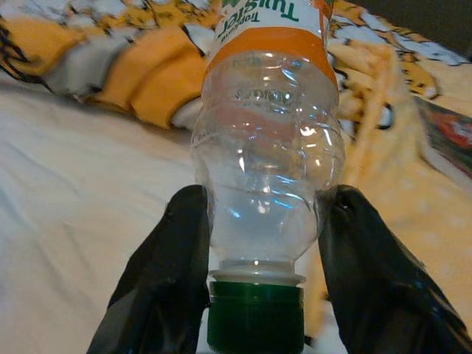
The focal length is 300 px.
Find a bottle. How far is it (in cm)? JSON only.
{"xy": [268, 149], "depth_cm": 9.5}
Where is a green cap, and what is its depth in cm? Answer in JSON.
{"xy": [254, 318], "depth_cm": 7.7}
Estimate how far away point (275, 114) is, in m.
0.099
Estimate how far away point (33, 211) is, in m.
0.232
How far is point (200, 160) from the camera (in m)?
0.104
